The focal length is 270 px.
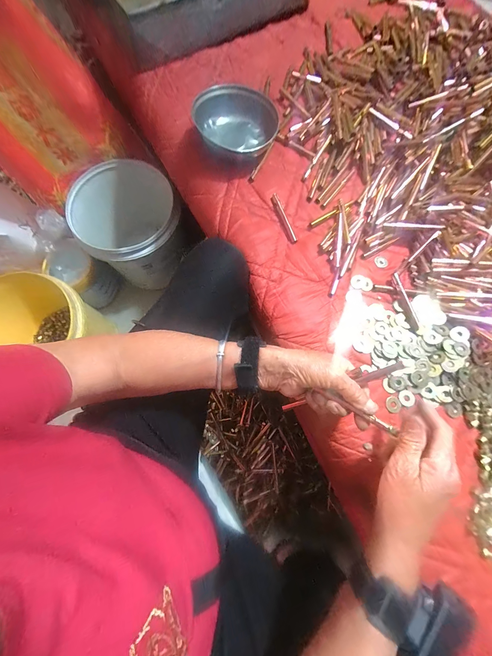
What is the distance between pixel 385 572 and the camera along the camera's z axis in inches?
9.10

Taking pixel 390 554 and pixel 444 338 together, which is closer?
pixel 390 554

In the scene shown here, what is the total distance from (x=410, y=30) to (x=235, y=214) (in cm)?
52.9

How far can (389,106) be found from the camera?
18.46 inches

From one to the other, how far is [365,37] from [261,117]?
11.93 inches

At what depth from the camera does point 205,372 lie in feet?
1.056

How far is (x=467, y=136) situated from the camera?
17.24 inches

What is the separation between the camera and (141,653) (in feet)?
0.616

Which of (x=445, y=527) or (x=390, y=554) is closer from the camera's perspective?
(x=390, y=554)

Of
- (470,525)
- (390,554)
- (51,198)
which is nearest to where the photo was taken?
(390,554)

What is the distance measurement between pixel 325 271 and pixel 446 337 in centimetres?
19.6

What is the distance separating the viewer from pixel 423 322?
1.302ft

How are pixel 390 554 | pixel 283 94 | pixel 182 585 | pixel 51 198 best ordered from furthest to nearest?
pixel 51 198 > pixel 283 94 > pixel 182 585 > pixel 390 554

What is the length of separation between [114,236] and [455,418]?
1.001 m

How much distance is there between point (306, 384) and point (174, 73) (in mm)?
645

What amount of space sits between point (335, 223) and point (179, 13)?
44.9 centimetres

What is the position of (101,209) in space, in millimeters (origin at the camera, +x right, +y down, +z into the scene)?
(-423, -347, 782)

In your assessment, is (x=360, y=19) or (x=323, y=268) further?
(x=360, y=19)

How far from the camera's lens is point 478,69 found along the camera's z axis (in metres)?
0.443

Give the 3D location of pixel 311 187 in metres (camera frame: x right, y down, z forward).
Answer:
(0.111, -0.239, 0.454)

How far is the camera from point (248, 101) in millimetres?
474

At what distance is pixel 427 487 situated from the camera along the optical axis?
244 mm

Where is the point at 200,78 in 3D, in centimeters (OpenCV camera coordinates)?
(-9.2, -51.0, 54.4)
